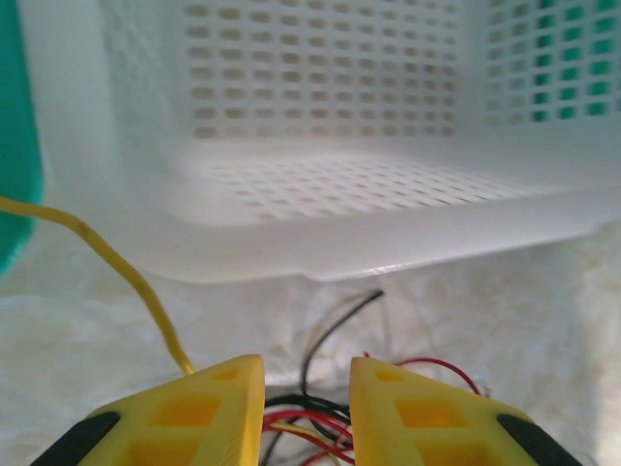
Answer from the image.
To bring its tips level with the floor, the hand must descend 12.6 centimetres.
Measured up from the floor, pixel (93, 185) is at 10.6 centimetres.
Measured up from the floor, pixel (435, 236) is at 10.5 centimetres.
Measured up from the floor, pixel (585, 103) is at 7.2 centimetres.
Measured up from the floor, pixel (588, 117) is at 7.4 centimetres.
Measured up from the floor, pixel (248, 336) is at 0.0 centimetres.
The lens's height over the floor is 20.6 centimetres.
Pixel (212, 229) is 10.3 centimetres above the floor.
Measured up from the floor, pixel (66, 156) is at 10.6 centimetres.
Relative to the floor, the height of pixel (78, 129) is 10.5 centimetres.
